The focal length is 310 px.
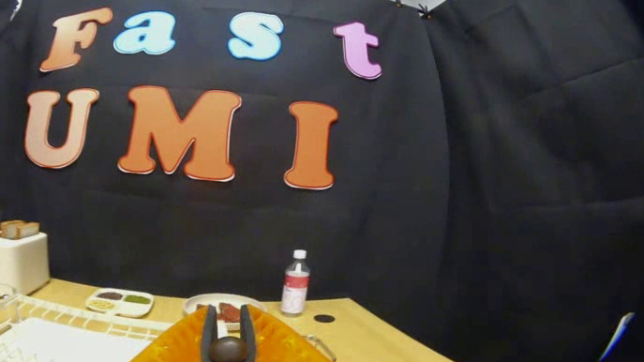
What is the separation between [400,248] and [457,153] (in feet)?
1.420

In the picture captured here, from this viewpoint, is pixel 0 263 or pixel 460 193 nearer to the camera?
pixel 0 263

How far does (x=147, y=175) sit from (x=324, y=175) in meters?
0.532

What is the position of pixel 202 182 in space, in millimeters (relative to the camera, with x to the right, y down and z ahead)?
(-338, 5, 823)

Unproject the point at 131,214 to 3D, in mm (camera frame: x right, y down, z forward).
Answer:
(-529, 112, 740)

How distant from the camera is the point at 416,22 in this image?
1.122 metres

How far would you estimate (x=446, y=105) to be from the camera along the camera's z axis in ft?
3.591

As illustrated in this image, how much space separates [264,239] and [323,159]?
0.331 meters

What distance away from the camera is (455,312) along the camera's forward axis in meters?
0.920

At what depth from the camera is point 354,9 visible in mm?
1093

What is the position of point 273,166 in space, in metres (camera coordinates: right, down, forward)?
(-0.143, -0.049, 0.901)

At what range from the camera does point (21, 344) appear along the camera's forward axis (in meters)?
0.221

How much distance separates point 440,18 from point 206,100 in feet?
3.558

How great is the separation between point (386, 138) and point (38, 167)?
3.792 feet

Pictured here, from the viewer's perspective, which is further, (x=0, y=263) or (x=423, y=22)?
(x=423, y=22)

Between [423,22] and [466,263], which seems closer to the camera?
[466,263]

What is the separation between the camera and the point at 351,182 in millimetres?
981

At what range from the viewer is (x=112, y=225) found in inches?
28.20

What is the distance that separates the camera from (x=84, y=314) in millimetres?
349

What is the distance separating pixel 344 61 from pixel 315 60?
11.5cm

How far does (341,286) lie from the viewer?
93.4cm
